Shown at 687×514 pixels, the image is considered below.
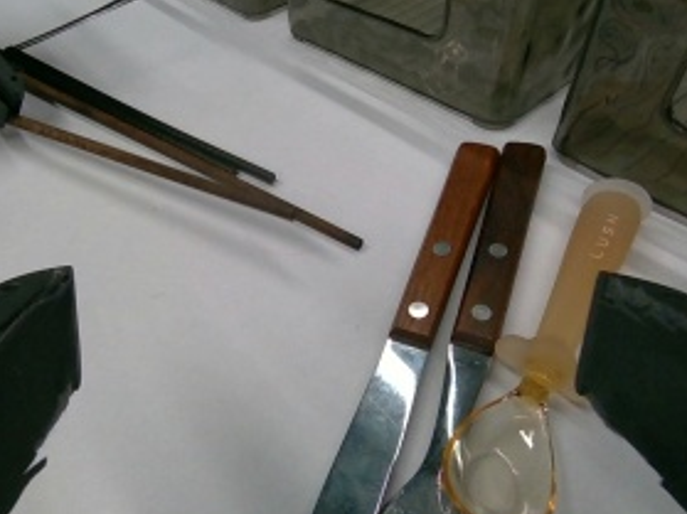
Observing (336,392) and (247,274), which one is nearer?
(336,392)

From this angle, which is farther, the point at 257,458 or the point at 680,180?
the point at 680,180

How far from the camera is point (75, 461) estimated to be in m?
0.148

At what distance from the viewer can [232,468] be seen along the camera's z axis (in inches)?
5.77

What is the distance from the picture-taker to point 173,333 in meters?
0.177

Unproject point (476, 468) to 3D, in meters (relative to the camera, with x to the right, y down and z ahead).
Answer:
(0.033, 0.053, 0.140)

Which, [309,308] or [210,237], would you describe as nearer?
[309,308]

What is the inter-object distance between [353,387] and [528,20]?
0.149m

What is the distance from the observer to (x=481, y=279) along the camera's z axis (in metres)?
0.176

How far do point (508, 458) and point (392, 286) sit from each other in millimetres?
65

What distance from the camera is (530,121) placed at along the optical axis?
9.53 inches

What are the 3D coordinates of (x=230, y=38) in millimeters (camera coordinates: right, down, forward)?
(-69, -134, 317)

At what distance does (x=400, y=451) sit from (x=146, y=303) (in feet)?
0.327

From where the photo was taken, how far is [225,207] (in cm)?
21.7

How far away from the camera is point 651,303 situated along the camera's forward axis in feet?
0.265

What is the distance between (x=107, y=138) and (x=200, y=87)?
0.059 m

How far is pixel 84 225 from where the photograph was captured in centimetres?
21.4
